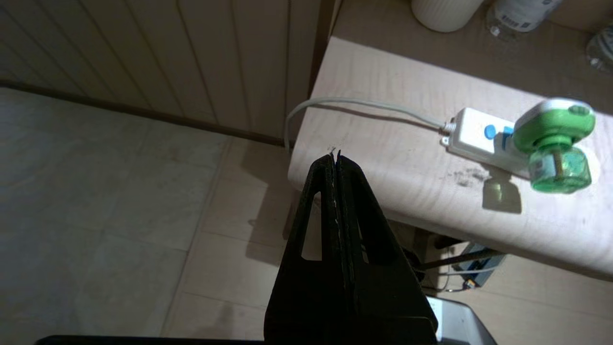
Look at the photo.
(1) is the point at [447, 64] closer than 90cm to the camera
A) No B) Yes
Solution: B
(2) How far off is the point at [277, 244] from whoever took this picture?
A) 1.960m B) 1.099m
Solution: B
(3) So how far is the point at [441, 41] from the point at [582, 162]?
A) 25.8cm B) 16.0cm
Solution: A
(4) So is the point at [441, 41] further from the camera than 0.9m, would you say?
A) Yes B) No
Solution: B
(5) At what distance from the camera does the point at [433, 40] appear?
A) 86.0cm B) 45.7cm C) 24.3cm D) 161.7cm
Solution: B
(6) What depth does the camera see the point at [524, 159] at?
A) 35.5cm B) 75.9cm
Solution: A
